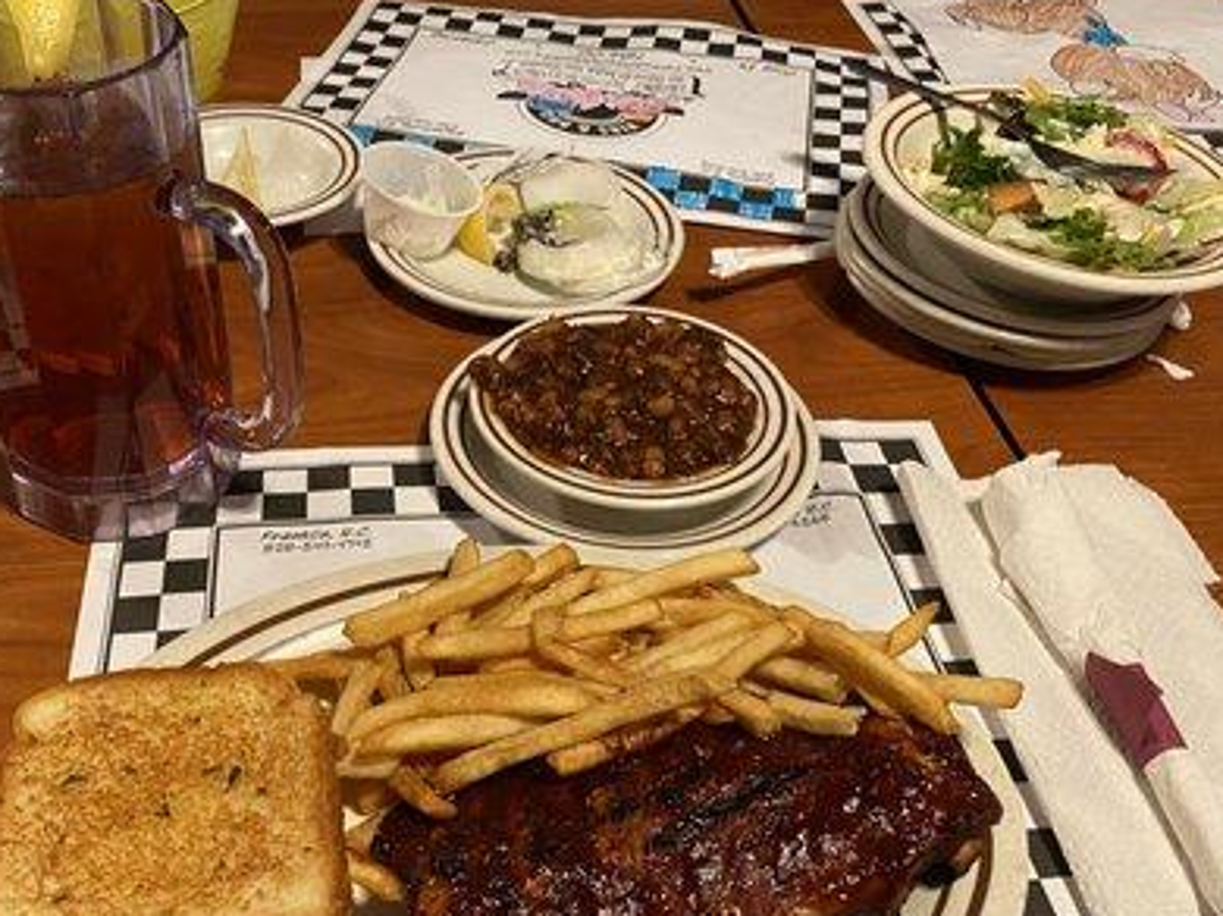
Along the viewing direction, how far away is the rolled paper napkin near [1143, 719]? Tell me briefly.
Maybe 59.5 cm.
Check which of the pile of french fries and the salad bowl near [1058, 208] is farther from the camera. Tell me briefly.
the salad bowl
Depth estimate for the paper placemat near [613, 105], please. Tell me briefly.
The camera is 93.7 cm from the paper placemat near [613, 105].
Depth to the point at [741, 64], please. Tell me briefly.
I'd say 98.7 cm.
